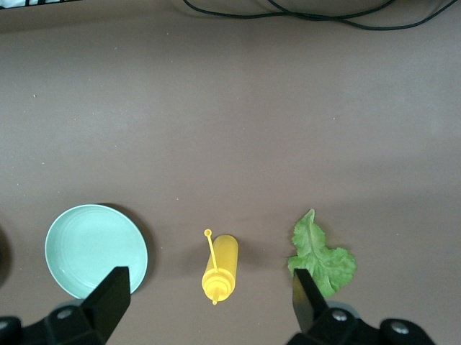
claw tip to the green lettuce leaf distance:
418 mm
gripper approach offset of the yellow squeeze bottle:
209 mm
EE-frame vertical error the yellow squeeze bottle:
113 mm down
